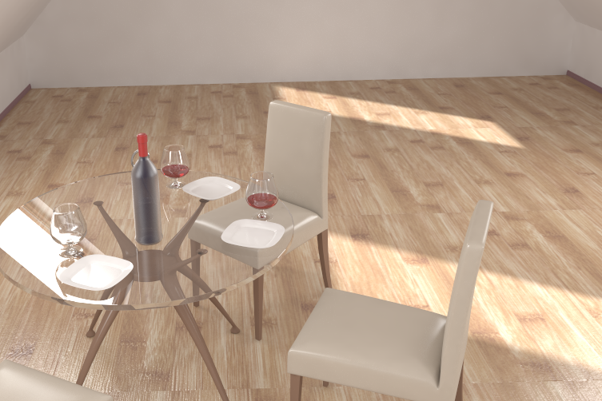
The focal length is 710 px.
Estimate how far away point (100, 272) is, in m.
2.487
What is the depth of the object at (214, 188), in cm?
317.4
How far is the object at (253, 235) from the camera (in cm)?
274.6
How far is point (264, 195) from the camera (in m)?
2.827
